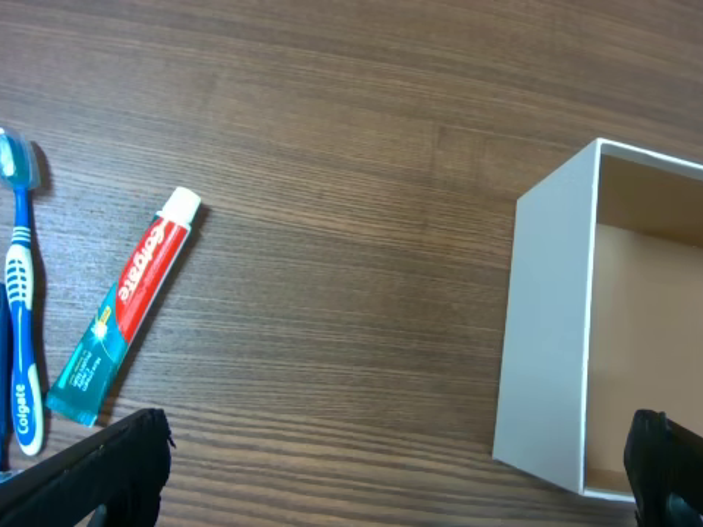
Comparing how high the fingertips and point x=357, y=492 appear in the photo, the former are higher.
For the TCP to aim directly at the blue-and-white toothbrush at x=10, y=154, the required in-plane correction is 8.9 inches left and 0.4 inches up.
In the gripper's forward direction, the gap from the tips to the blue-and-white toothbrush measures 8.0 inches.
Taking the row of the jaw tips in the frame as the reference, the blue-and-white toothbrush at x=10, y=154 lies above it.
